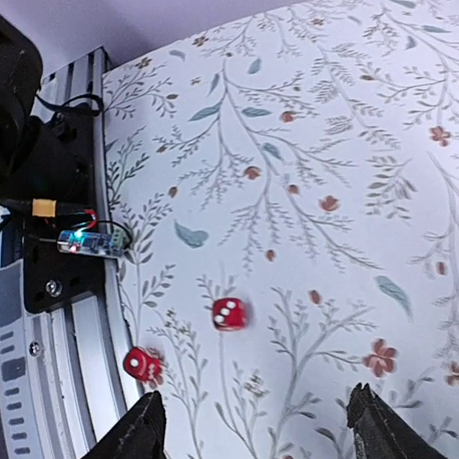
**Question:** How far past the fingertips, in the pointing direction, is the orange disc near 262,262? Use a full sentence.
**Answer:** I don't see any orange disc in this image.

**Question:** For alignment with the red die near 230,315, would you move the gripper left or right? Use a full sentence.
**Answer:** To grasp the red die near 230,315, the jaws have to slide left.

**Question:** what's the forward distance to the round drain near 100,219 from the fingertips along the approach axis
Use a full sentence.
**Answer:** I don't see a round drain.

